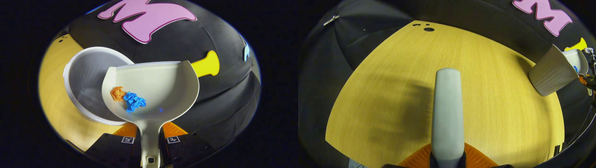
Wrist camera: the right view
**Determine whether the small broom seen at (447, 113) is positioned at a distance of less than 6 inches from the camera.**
Yes

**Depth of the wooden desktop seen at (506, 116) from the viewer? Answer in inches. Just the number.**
10.2

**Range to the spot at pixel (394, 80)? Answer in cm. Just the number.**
25.5

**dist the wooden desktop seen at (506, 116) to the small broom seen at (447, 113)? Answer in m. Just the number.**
0.235

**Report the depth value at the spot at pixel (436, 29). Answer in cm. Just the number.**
49.0

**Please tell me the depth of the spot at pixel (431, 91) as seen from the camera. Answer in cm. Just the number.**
26.0

